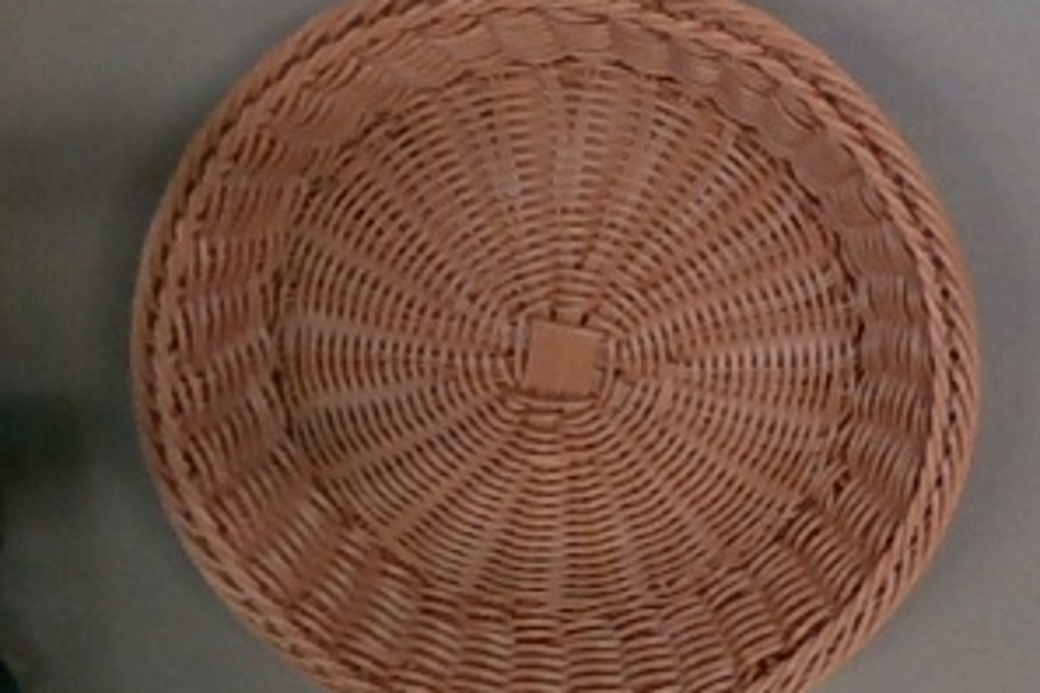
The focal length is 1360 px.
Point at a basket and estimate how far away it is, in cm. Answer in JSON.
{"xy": [562, 334], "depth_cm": 50.8}
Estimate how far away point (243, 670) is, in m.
0.560
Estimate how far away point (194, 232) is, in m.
0.454
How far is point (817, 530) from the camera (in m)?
0.518
